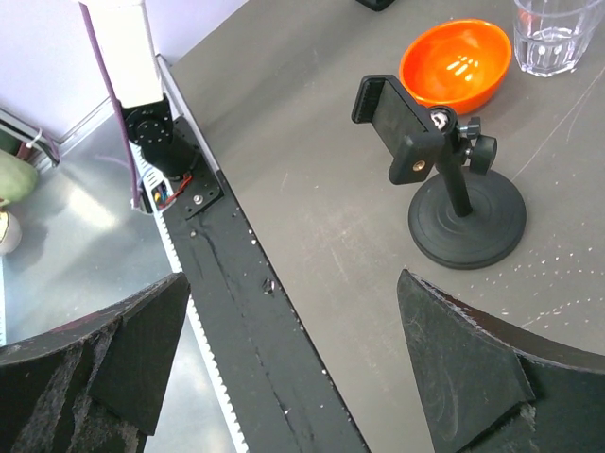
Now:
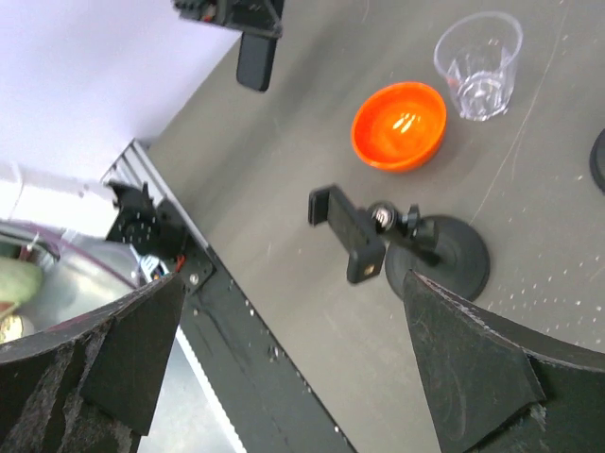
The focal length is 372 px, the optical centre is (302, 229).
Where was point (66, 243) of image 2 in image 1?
[68, 149]
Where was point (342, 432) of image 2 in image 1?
[329, 376]
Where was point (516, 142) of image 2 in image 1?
[579, 104]
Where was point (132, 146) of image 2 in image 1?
[156, 60]
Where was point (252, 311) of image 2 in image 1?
[254, 241]
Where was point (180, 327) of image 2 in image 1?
[173, 247]
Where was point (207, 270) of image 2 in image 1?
[213, 193]
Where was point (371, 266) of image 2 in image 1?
[422, 164]
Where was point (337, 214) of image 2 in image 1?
[390, 105]
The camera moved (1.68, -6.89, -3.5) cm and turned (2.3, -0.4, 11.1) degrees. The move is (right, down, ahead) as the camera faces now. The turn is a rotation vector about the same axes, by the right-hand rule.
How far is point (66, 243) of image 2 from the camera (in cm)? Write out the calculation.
Same point in image 1: (68, 149)
Lens distortion: small
Corrected for the turn = (68, 149) rotated by (-2.3, 0.4, -11.1) degrees = (63, 210)
Parallax in y = 210 − 243 = -33 px
Pixels from centre = 210 − 229 = -19 px
Depth = (focal length × move down − pixels from centre × move ahead) / parallax = (372 × (-6.89) − (-19) × (-3.5)) / (-33) = (-2563.08 − 66.5) / (-33) = -2629.58 / (-33) = 79.7 cm
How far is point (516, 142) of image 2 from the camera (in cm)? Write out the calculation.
Same point in image 1: (579, 104)
Lens distortion: small
Corrected for the turn = (579, 104) rotated by (-2.3, 0.4, -11.1) degrees = (551, 69)
Parallax in y = 69 − 142 = -73 px
Pixels from centre = 69 − 229 = -160 px
Depth = (focal length × move down − pixels from centre × move ahead) / parallax = (372 × (-6.89) − (-160) × (-3.5)) / (-73) = (-2563.08 − 560) / (-73) = -3123.08 / (-73) = 42.8 cm
